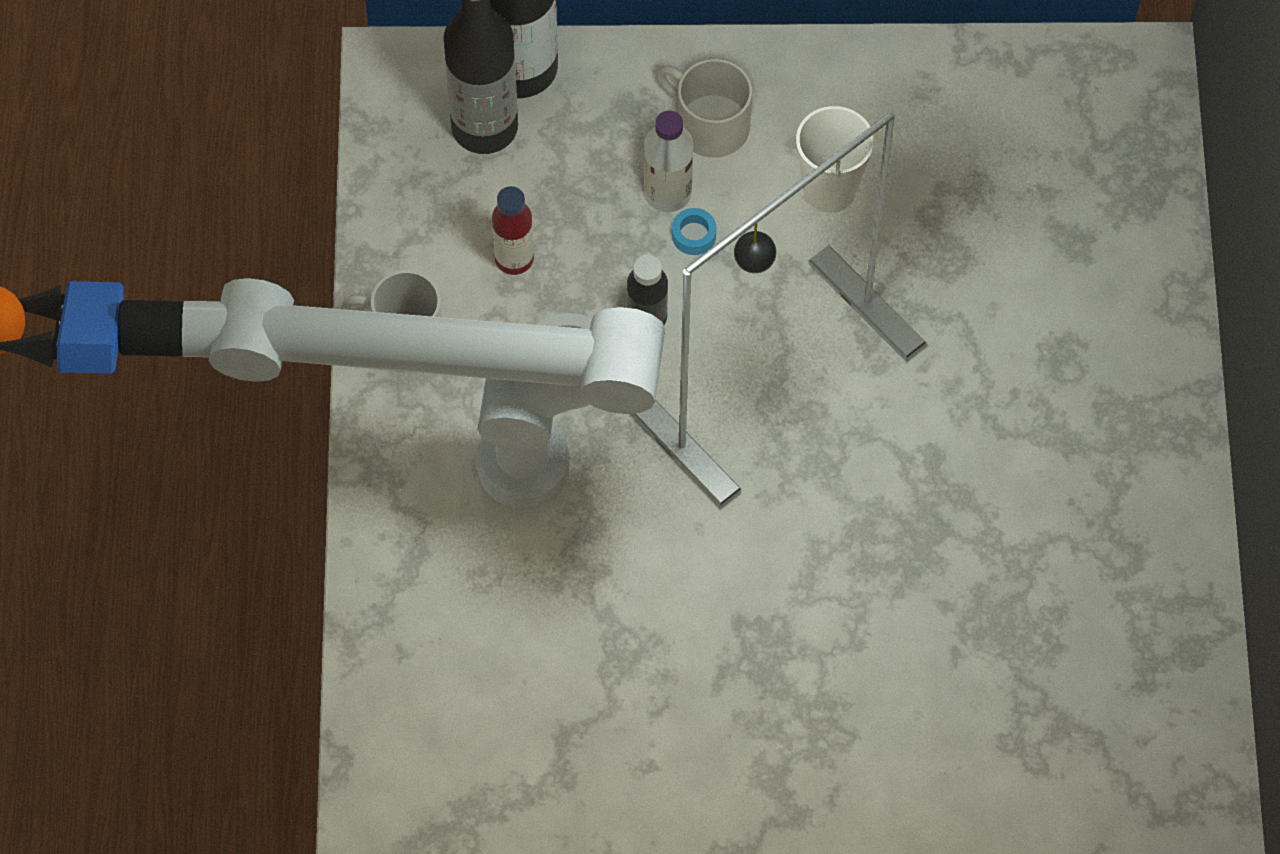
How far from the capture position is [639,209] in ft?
13.255

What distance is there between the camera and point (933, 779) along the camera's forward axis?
3.751 metres

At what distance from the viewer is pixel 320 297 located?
4916 millimetres

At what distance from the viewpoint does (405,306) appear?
13.005ft

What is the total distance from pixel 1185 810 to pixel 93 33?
2.127m

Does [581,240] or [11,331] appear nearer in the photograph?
[11,331]

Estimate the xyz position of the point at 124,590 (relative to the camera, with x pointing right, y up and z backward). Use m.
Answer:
(-0.673, -0.214, -4.730)

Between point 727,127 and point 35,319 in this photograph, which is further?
point 35,319

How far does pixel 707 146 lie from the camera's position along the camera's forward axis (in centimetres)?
404.8

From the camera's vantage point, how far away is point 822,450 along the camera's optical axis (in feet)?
12.836

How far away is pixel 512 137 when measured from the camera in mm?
4071

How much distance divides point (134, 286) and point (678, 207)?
1152mm

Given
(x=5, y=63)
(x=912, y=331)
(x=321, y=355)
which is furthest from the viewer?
(x=5, y=63)

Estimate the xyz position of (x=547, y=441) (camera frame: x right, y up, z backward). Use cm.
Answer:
(-9.5, -1.5, -373.7)

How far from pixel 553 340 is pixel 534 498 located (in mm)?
277

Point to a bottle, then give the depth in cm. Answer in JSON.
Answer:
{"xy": [648, 288], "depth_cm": 389.0}

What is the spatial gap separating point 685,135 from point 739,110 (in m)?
0.171

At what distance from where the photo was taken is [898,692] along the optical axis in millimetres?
3792
